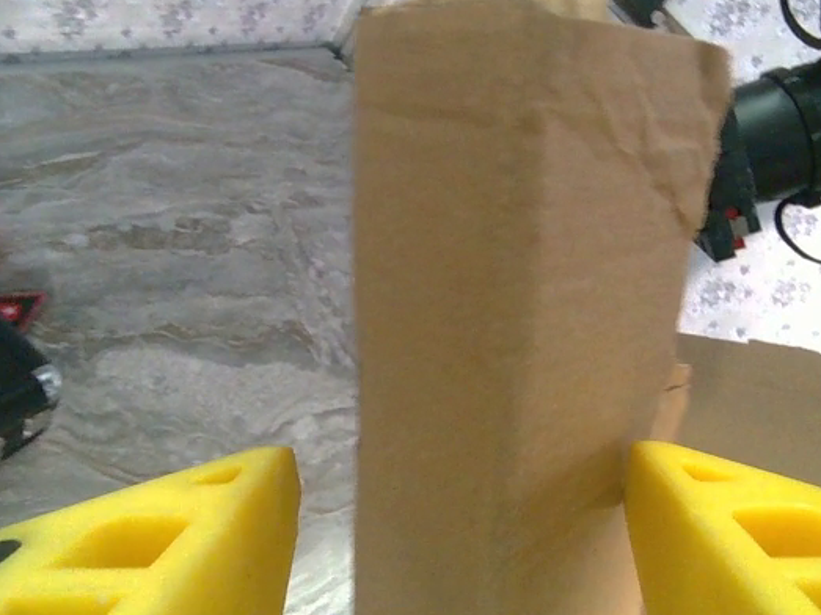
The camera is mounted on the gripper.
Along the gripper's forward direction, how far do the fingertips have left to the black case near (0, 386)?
Roughly 0.177m.
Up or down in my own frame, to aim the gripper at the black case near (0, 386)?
Down.
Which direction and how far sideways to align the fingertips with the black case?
0.232m left.
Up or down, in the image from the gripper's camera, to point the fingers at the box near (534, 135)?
Up.
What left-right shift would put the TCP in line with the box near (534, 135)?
0.008m right.
